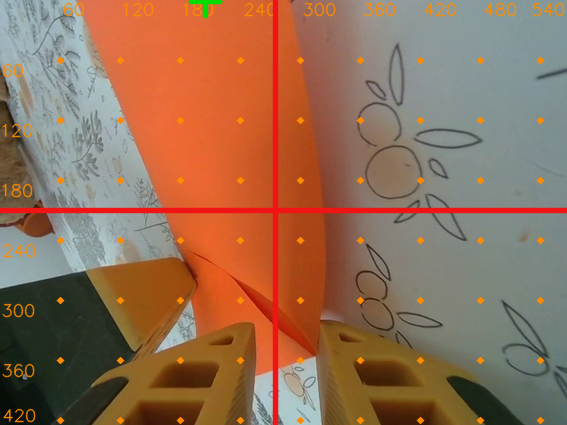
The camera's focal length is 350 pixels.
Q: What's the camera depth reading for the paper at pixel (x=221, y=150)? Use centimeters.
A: 10.3
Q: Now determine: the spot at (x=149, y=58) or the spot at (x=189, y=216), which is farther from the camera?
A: spot at (x=189, y=216)
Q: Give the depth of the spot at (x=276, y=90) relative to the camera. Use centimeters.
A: 8.2
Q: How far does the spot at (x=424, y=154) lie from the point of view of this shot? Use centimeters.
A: 6.4
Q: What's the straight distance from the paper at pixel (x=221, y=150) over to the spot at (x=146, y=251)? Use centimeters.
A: 13.2
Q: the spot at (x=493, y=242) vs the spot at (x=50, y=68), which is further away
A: spot at (x=50, y=68)
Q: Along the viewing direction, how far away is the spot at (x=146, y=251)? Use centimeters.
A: 21.0
